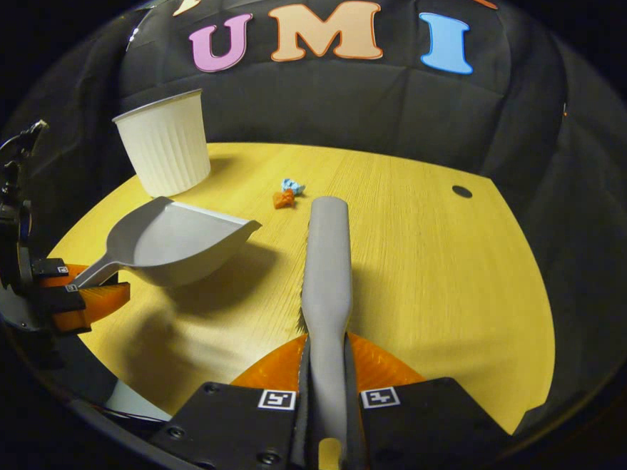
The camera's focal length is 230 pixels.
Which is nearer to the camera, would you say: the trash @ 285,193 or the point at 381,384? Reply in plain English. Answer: Of the point at 381,384 and the trash @ 285,193, the one nearer the lens is the point at 381,384.
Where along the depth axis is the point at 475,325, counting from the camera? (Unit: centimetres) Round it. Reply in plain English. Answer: Measured from the camera, the point at 475,325 is 21 centimetres away.
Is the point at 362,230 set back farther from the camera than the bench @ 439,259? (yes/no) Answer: yes
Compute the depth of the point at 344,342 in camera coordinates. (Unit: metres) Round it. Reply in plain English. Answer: The range from the camera to the point at 344,342 is 0.11 metres.
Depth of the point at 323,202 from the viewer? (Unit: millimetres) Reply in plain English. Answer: The range from the camera to the point at 323,202 is 180 millimetres.
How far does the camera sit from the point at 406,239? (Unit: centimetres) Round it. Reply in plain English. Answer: Looking through the camera, the point at 406,239 is about 33 centimetres away.
